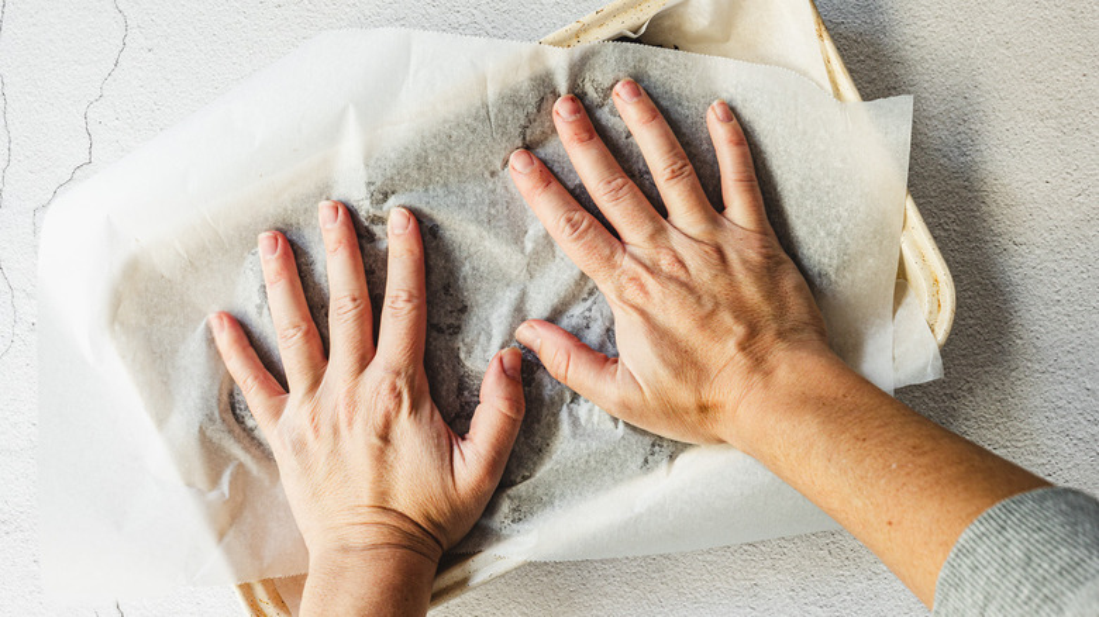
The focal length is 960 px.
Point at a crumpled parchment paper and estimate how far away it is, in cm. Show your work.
Pixel: (483, 276)
Opposite edges: (47, 375), (899, 192)
Span in pixels = √((899 - 47)² + (375 - 192)²) = 871 px
True span ≈ 40.0 cm
Depth = focal length · true span / span in pixels = 960 · 40.0 / 871 = 44.1 cm
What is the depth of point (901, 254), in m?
0.431
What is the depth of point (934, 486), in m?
0.328
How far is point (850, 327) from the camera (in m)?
0.439
